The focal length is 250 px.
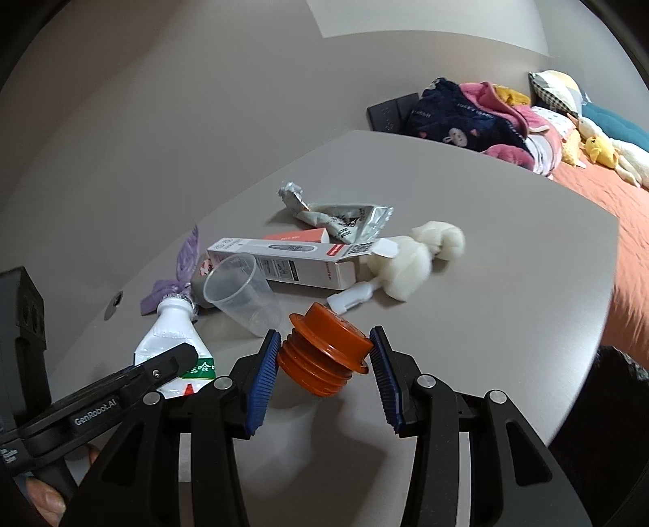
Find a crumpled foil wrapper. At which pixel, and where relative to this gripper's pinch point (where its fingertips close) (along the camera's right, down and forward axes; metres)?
(337, 215), offset (0.010, -0.094, 0.116)

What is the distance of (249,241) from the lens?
224 millimetres

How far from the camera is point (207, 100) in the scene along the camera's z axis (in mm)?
293

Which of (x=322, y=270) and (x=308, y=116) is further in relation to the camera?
(x=308, y=116)

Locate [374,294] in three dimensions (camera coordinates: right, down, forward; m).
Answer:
(0.035, 0.015, 0.180)

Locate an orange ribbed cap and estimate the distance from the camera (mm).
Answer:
(324,356), 100 mm

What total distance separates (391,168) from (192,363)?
307 mm

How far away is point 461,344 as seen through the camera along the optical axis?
13.2 cm

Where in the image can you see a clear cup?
(243, 296)

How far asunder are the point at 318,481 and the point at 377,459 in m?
0.037

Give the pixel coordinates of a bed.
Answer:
(607,202)

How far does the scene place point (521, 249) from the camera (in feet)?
0.512

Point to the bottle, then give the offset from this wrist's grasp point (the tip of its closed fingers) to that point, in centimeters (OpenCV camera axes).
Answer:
(170, 336), offset (-11.2, 0.9, 2.0)

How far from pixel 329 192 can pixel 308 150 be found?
0.196 m

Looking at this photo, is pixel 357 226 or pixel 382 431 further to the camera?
pixel 357 226

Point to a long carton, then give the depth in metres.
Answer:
[284, 260], 0.189 metres

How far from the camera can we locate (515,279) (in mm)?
143

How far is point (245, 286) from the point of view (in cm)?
14.8

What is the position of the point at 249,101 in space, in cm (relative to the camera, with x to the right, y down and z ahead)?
(-12.8, -28.8, 33.1)

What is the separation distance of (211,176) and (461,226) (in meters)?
0.381

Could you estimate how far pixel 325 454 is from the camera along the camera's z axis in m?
0.115

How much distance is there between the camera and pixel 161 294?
0.253 m

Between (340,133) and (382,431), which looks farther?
(340,133)
